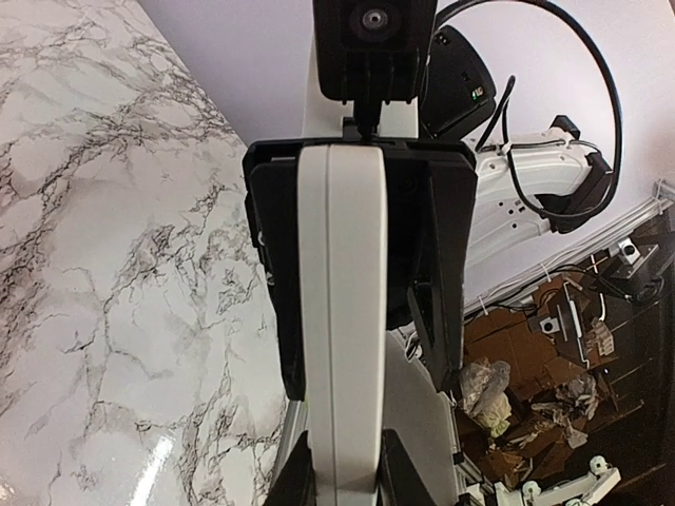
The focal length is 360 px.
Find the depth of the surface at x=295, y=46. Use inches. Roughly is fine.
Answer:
Somewhere near 21 in.
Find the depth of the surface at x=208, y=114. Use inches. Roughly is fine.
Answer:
Somewhere near 20 in.
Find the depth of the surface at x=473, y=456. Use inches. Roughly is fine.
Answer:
Somewhere near 96 in.
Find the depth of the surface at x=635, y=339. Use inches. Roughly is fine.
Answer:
Somewhere near 102 in.
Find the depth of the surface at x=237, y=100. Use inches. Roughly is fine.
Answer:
Somewhere near 23 in.
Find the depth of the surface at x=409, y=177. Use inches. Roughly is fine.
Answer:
Somewhere near 5 in.
